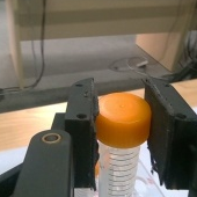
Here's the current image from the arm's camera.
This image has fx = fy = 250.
depth of point (103, 55)	215 cm.
point (21, 42) or point (13, 114) farther away	Point (21, 42).
point (152, 126) or point (6, 82) in front	Point (152, 126).
point (33, 92) distance from lens	160 cm.
